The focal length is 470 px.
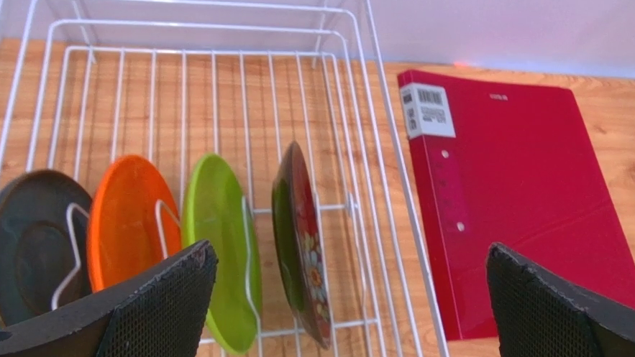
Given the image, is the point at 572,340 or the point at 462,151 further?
the point at 462,151

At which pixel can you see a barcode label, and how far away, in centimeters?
(428, 110), 53.6 centimeters

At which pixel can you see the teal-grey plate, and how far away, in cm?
(32, 247), 31.6 cm

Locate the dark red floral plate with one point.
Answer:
(300, 241)

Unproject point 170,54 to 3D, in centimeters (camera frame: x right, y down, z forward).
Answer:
(-16.1, -13.6, 52.9)

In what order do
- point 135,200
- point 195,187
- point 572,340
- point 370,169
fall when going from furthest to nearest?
1. point 370,169
2. point 135,200
3. point 195,187
4. point 572,340

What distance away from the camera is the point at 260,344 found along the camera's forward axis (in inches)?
15.52

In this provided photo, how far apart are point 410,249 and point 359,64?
0.237 meters

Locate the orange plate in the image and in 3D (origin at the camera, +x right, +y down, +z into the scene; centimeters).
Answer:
(128,220), at (-13.2, 3.0, 33.7)

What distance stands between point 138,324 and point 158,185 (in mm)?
294

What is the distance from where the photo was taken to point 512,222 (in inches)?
19.31

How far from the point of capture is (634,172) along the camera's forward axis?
0.556 metres

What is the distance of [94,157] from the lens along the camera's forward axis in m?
0.457

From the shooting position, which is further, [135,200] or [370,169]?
[370,169]

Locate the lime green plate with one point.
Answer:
(221, 241)

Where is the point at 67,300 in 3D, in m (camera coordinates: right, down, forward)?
(-0.170, 0.084, 0.328)

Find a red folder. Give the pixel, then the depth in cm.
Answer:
(523, 210), 50.0 cm

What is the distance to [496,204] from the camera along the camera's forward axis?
0.498 metres

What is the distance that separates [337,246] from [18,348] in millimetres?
392

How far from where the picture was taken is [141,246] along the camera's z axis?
1.138 ft

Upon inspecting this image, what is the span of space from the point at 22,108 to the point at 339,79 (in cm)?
32.4

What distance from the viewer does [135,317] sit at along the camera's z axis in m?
0.096

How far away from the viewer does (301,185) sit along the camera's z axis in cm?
32.3
